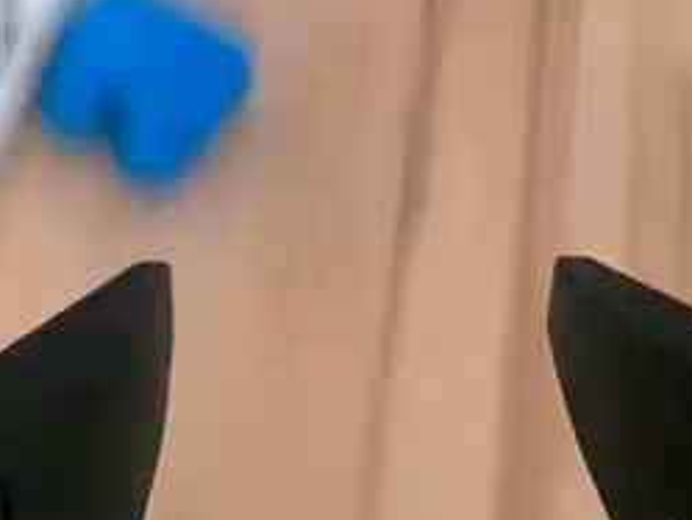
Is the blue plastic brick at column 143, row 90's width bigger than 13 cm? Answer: No
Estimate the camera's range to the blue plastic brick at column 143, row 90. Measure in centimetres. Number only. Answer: 31.0
